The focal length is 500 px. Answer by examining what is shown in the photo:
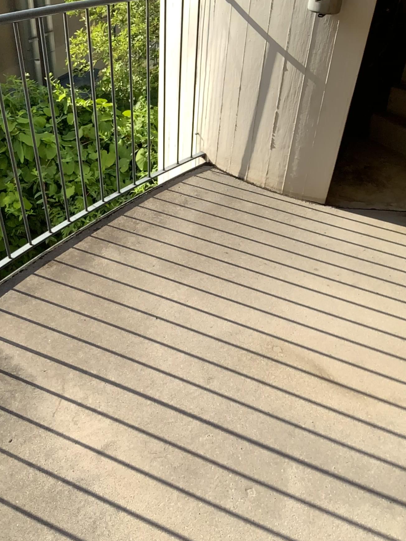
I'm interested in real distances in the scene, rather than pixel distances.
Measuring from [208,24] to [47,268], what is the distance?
1.66 metres

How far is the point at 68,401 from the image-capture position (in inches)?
67.9

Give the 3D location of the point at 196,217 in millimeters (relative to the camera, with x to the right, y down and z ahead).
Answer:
(-33, -289, 2729)

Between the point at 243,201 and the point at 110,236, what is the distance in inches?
32.6

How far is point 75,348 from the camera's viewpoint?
1920mm

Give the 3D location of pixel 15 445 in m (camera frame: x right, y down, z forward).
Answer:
(-0.59, 0.55, 1.57)

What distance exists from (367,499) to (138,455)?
0.71 metres

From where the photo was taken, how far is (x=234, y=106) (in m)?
2.93

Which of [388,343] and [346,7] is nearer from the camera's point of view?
[388,343]

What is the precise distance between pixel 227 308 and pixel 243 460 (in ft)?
2.38

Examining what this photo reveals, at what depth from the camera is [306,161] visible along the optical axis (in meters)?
2.85

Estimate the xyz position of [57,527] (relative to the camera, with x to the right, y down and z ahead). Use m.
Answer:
(-0.40, 0.71, 1.38)

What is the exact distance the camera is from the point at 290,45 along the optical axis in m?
2.56

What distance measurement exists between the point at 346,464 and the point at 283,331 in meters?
0.61

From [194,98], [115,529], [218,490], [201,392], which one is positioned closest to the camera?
[115,529]

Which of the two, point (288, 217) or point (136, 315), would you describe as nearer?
point (136, 315)

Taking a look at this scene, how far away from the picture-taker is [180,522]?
1.42m

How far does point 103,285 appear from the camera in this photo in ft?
7.31

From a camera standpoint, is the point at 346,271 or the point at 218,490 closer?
the point at 218,490

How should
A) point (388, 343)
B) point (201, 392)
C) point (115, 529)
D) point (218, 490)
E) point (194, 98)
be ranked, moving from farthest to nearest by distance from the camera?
point (194, 98), point (388, 343), point (201, 392), point (218, 490), point (115, 529)

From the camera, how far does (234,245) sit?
2.55 m

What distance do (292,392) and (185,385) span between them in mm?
393

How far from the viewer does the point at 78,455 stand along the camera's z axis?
1.57m
